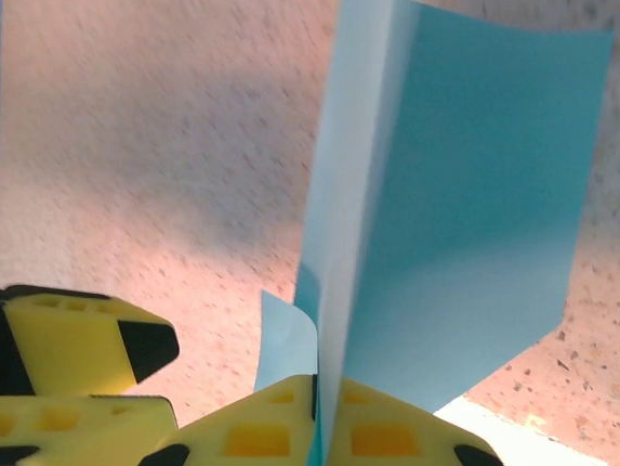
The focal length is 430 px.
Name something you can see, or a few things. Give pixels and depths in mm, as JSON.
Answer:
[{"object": "light-blue paper plane", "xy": [464, 194], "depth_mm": 163}]

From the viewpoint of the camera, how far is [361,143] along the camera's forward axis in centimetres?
19.3

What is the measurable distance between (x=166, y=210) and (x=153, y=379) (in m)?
0.127

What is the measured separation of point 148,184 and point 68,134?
5.84 inches

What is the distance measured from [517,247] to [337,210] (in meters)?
0.082

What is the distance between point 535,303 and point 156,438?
13.2 cm

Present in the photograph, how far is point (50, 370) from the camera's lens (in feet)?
0.535

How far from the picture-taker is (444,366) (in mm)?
169

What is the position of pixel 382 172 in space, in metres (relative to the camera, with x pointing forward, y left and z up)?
(0.182, -0.031, 0.026)

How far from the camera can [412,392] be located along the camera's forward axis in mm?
175

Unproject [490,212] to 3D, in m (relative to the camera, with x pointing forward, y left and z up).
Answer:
(0.158, -0.068, 0.007)

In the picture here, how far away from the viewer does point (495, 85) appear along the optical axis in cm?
15.7

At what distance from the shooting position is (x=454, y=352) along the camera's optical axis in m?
0.167

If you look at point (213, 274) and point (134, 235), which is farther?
point (134, 235)

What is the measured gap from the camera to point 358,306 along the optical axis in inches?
7.29

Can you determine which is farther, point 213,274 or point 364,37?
point 213,274

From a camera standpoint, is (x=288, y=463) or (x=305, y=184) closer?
(x=288, y=463)

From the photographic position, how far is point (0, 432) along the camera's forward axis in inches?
3.80
